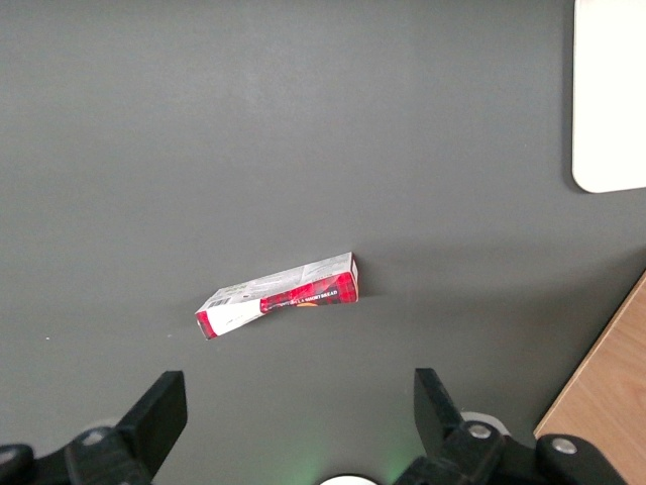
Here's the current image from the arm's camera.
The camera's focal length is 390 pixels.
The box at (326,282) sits 32 cm from the gripper's fingertips.
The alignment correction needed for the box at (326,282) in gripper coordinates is 1 cm to the right and 4 cm down.
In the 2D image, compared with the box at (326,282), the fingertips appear lower.
